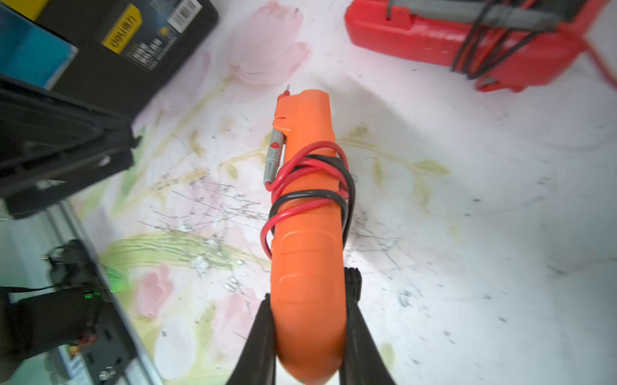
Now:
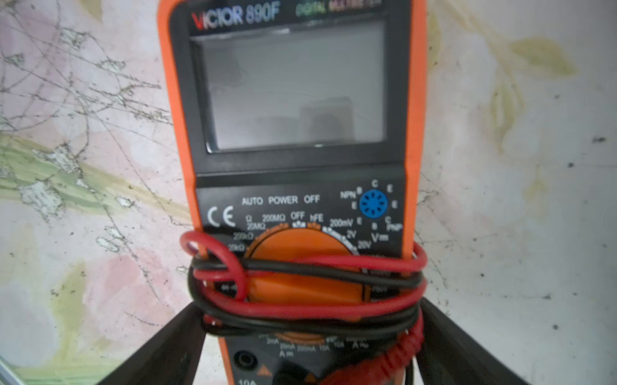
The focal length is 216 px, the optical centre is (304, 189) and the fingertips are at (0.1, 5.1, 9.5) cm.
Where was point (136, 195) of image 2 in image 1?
[246, 257]
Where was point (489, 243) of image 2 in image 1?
[438, 265]
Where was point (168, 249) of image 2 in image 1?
[260, 287]
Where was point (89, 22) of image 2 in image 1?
[231, 181]
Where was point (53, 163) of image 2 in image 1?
[207, 245]
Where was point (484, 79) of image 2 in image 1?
[407, 180]
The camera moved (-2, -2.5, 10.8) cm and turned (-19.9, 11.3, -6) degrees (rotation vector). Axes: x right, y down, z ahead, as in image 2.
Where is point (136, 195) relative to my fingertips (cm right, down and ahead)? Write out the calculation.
In image 1: (246, 257)
Lens distortion: small
Corrected for the turn = (246, 257) rotated by (19.9, -11.3, 6) degrees = (197, 173)
Parallax in x = 197 - 136 = 61 px
Pixels from centre = 197 - 304 = -107 px
Depth = (focal length * move right - pixels from centre * move ahead) / parallax = (216 * (-2) - (-107) * 10.8) / 61 = (-432 - (-1155.6)) / 61 = 723.6 / 61 = 11.9 cm
Right of the camera = (x - centre x) * depth / focal length = (136 - 304) * 11.9 / 216 = -9.3 cm
Down from the camera = (y - centre y) * depth / focal length = (195 - 189) * 11.9 / 216 = 0.3 cm
Offset = (right, down, depth) - fingertips = (-9.3, 0.3, 11.9) - (0.1, 5.1, 9.5) = (-9.4, -4.8, 2.4) cm
Between the fingers? no
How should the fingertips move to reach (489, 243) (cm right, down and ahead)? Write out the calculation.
In image 1: (438, 265)
Lens distortion: small
Corrected for the turn = (438, 265) rotated by (19.9, -11.3, 6) degrees = (375, 193)
Parallax in x = 375 - 489 = -114 px
Pixels from centre = 375 - 304 = 71 px
Depth = (focal length * move right - pixels from centre * move ahead) / parallax = (216 * (-2) - 71 * 10.8) / (-114) = (-432 - 766.8) / (-114) = -1198.8 / (-114) = 10.5 cm
Right of the camera = (x - centre x) * depth / focal length = (489 - 304) * 10.5 / 216 = 9.0 cm
Down from the camera = (y - centre y) * depth / focal length = (243 - 189) * 10.5 / 216 = 2.6 cm
Offset = (right, down, depth) - fingertips = (9.0, 2.6, 10.5) - (0.1, 5.1, 9.5) = (8.9, -2.5, 1.0) cm
Between the fingers? no
